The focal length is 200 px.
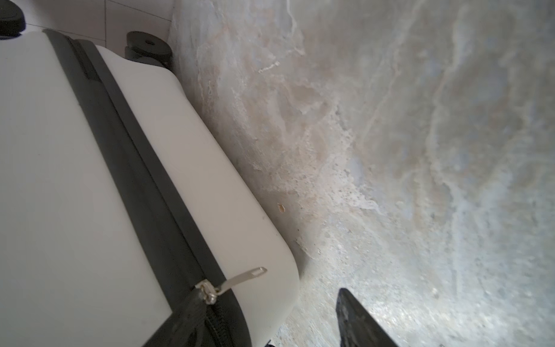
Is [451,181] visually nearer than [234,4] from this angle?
Yes

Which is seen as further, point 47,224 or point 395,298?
point 395,298

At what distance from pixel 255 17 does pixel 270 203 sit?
6.68 inches

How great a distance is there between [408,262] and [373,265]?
2.4 cm

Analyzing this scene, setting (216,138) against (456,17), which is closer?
(456,17)

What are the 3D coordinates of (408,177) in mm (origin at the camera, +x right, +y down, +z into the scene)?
(82, 3, 132)

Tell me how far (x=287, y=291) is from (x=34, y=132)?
222mm

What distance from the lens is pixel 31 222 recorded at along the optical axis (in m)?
0.109

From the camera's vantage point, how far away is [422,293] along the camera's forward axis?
13.6cm

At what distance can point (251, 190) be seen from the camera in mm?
241

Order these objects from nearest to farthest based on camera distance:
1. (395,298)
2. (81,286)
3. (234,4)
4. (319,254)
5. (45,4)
(81,286) < (395,298) < (319,254) < (234,4) < (45,4)

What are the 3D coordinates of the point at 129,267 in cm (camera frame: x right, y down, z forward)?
(-9.3, 5.5, 11.9)

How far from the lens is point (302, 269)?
0.675ft

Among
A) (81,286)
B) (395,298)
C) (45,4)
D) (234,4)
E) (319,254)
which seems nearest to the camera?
(81,286)

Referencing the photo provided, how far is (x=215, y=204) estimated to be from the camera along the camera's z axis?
0.174m

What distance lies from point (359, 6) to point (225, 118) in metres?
0.168

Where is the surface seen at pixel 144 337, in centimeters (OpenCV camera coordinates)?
(-7.4, 8.5, 10.3)

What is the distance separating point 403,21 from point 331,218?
12.9 cm

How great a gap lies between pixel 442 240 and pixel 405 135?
0.063m

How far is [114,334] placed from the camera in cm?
9.9

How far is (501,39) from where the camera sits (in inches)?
4.00

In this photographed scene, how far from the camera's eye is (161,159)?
0.170 meters

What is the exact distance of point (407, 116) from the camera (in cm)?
12.8
